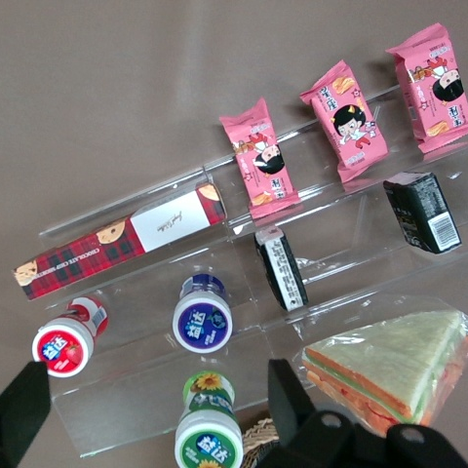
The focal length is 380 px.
[request] move needed by the fingertips to reach the green-lidded bottle, gripper frame
[reply] right by 2.6 cm, down by 11.6 cm and forward by 12.3 cm
[request] Please find the distance between the sandwich and the gripper's fingertips.
[reply] about 22.1 cm
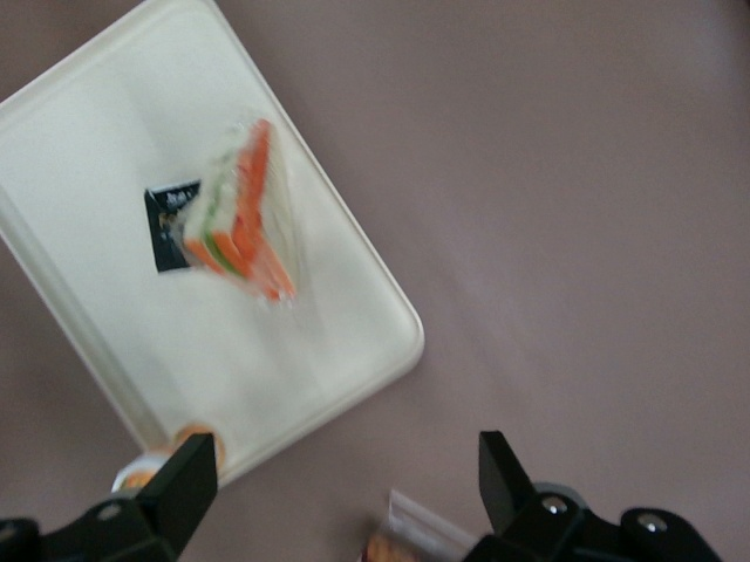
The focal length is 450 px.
[request] move needed by the fingertips to reach the tray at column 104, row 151, gripper frame
[reply] left by 23.5 cm, up by 13.6 cm and forward by 25.9 cm
